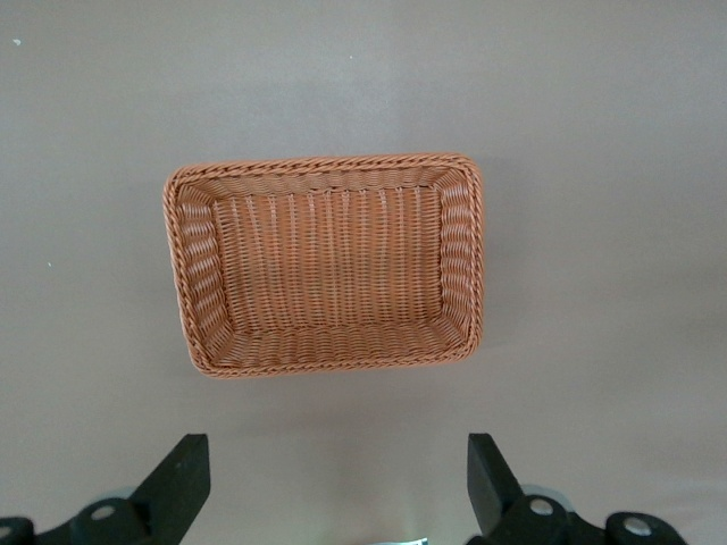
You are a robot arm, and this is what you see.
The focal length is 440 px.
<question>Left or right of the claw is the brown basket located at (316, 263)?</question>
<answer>left</answer>
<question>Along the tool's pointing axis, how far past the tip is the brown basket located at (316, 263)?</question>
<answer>387 millimeters</answer>
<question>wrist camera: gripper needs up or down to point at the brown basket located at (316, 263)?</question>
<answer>up</answer>
